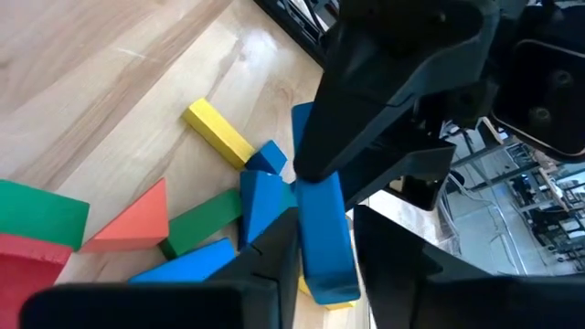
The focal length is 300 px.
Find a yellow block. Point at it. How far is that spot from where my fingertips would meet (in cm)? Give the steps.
Where the fingertips would meet: at (324, 216), depth ≈ 10.9 cm
Yellow block: at (202, 115), depth ≈ 27.0 cm
Forward = object depth − fingertip depth = 27.0 − 10.9 = 16.1 cm
Right of the fingertips ≈ -9.5 cm
Down from the fingertips ≈ -6.4 cm
Total distance = √(forward² + right² + down²) = √(16.1² + (-9.5)² + (-6.4)²) = 19.8 cm
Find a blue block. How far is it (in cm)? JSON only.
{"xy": [192, 268], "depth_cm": 20.7}
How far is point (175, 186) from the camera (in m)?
0.237
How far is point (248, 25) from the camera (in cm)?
42.3
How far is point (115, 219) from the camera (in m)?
0.171
